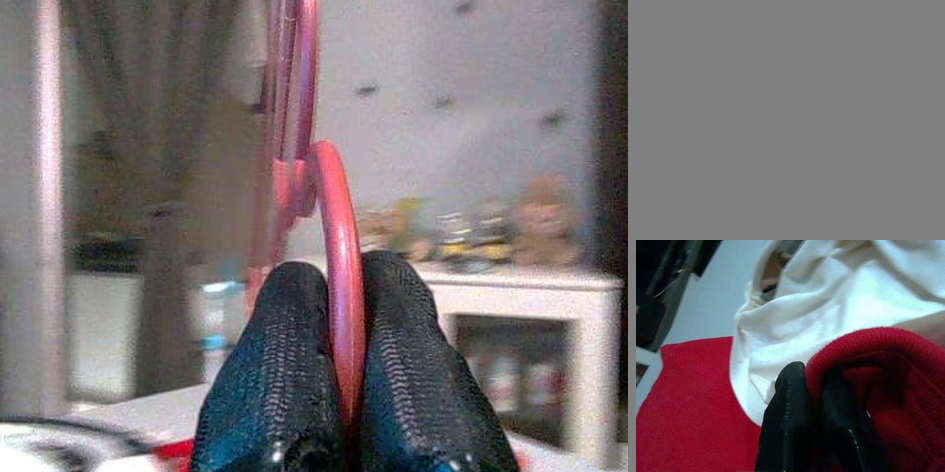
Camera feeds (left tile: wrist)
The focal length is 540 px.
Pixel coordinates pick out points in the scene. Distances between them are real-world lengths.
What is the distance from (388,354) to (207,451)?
2.4 centimetres

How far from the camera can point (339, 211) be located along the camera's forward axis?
8.4 cm

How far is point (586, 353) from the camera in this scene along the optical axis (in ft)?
3.427

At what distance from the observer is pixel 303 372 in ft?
0.207

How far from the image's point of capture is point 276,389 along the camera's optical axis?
0.199 feet

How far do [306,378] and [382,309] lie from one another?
19 millimetres

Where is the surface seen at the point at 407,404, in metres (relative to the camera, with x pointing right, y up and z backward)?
(0.010, -0.019, -0.061)

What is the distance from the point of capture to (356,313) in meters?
0.074

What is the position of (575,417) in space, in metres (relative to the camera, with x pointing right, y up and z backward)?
(0.499, -0.346, -1.058)

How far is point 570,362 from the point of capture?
1.055 meters

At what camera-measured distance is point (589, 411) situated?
3.444 ft

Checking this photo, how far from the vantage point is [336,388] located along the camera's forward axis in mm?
66

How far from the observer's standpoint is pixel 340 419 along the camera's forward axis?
6.1cm

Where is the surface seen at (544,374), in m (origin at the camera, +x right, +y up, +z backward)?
(0.458, -0.276, -1.102)
